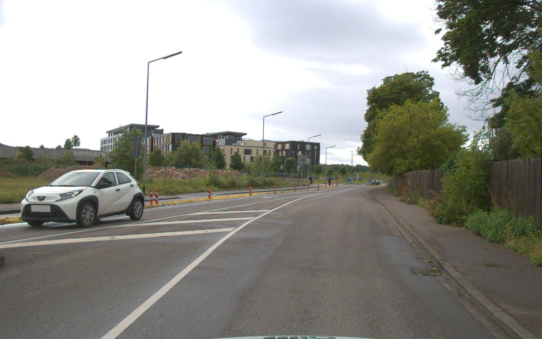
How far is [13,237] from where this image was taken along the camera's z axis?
980 cm

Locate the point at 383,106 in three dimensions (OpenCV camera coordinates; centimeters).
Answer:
(1244, -664, 5257)

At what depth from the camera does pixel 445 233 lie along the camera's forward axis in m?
12.4

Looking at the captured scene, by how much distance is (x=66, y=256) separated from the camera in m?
7.70

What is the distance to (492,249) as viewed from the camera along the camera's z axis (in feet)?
31.8

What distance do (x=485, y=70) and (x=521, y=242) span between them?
2129 cm

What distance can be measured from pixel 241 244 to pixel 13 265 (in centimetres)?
439

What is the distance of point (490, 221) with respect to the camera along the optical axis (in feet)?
38.1

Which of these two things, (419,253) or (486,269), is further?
(419,253)

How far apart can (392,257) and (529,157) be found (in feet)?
21.5

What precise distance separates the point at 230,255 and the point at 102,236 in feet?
10.9

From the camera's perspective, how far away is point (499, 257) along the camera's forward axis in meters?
8.73

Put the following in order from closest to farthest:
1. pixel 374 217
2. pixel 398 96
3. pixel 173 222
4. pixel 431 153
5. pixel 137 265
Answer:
pixel 137 265
pixel 173 222
pixel 374 217
pixel 431 153
pixel 398 96

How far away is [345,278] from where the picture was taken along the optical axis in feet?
23.3

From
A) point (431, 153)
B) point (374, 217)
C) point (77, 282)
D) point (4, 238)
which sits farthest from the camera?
point (431, 153)

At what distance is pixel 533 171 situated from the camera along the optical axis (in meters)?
11.1

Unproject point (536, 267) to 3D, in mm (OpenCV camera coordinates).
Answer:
(4544, 1664, 7937)

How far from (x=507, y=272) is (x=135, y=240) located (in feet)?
23.4

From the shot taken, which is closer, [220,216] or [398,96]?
[220,216]

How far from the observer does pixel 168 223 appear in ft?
43.4

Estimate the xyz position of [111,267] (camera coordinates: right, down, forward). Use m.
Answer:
(-2.50, 1.47, 6.96)

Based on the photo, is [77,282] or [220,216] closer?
[77,282]

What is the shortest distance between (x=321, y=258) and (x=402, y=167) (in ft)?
103
